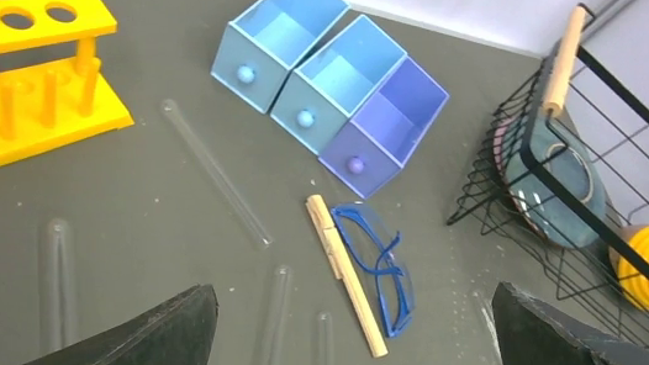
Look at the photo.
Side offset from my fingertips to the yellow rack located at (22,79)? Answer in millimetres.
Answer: 267 millimetres left to line up with the yellow rack located at (22,79).
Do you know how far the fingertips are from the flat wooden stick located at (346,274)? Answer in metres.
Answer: 0.339 metres, roughly.
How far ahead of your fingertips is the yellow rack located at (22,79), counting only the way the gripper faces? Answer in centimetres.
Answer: Estimated 25.9 centimetres.
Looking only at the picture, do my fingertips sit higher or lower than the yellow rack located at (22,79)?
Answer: In the picture, the fingertips appear lower than the yellow rack located at (22,79).
